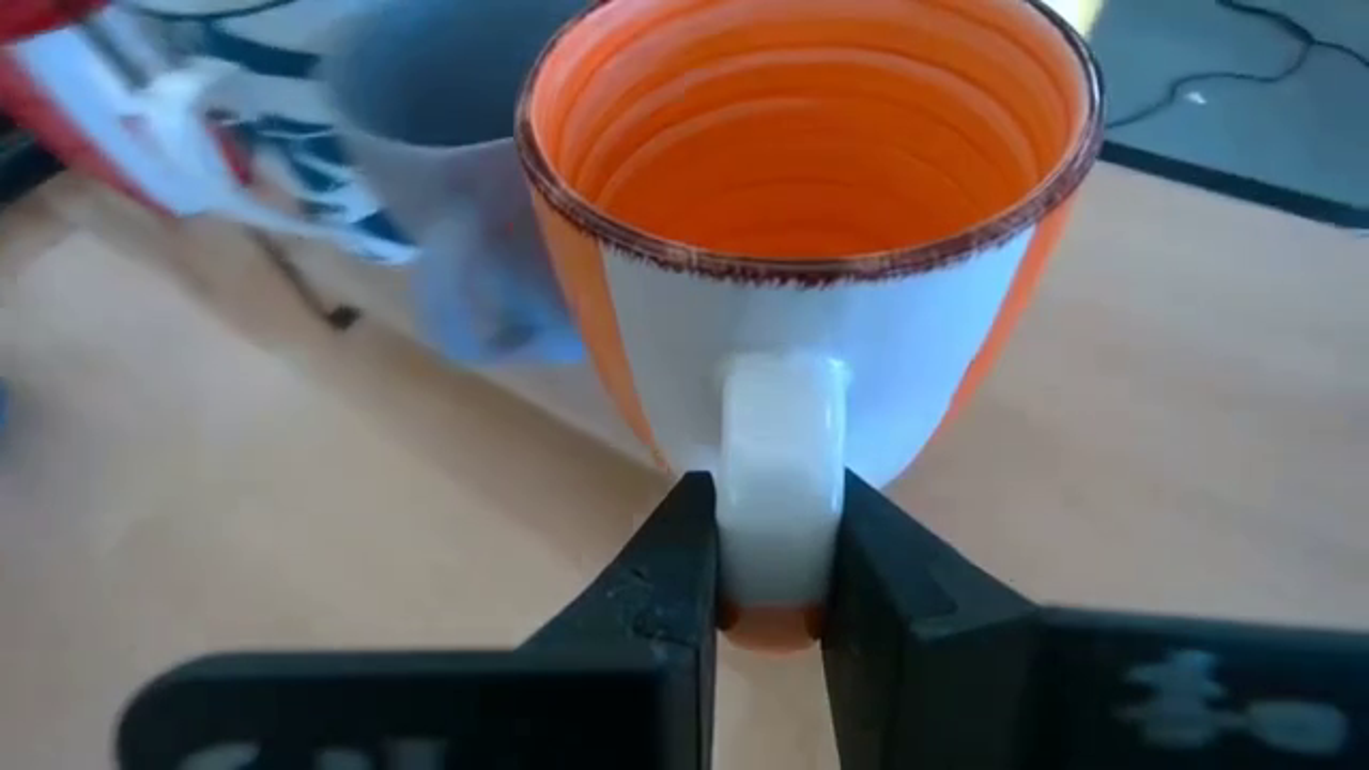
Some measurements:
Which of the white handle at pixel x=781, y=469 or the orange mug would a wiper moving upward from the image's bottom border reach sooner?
The white handle

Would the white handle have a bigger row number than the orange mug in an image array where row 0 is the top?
Yes

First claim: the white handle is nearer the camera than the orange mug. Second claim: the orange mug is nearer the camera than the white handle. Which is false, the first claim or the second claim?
The second claim

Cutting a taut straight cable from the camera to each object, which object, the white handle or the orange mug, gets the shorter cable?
The white handle

